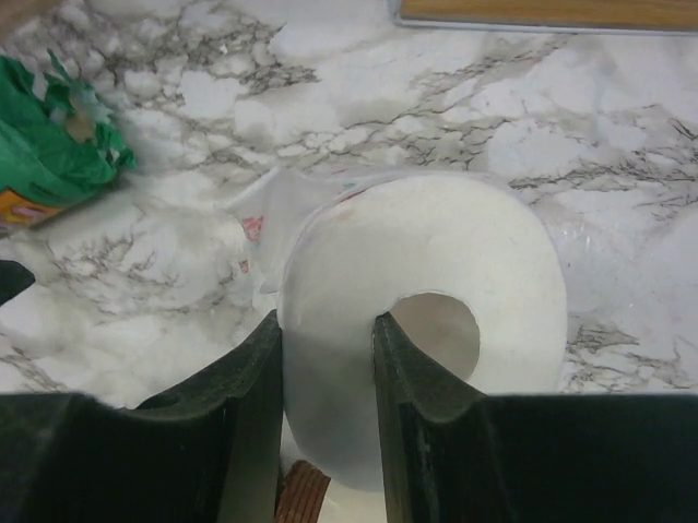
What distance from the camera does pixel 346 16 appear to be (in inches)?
13.43

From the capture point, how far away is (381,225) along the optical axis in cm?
12.3

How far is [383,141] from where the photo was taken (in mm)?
335

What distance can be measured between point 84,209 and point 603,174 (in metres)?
0.437

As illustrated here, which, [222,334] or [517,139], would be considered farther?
[222,334]

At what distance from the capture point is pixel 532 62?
31.0 cm

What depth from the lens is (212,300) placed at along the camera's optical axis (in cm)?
36.8

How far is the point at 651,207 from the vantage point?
293 millimetres

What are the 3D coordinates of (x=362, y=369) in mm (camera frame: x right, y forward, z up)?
(4, 134, -34)

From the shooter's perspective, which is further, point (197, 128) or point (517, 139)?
point (197, 128)

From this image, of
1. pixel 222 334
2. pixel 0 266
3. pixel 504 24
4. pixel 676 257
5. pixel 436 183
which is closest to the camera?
pixel 436 183

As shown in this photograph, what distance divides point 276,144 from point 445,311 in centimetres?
26.0

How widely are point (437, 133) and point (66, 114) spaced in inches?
12.12

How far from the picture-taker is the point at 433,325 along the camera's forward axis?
140 millimetres

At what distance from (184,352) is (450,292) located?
305 mm

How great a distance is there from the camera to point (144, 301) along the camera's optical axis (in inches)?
15.06

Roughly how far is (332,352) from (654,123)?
0.976 ft

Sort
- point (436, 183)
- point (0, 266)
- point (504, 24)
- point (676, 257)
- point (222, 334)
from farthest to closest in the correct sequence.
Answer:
point (222, 334) → point (504, 24) → point (676, 257) → point (0, 266) → point (436, 183)

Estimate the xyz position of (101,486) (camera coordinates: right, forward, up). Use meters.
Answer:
(-0.021, 0.036, -0.019)

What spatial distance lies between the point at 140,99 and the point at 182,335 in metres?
0.215

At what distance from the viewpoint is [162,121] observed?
37.8cm

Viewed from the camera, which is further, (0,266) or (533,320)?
(0,266)

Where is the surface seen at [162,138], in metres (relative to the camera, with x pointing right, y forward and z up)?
(-0.165, 0.378, 0.109)
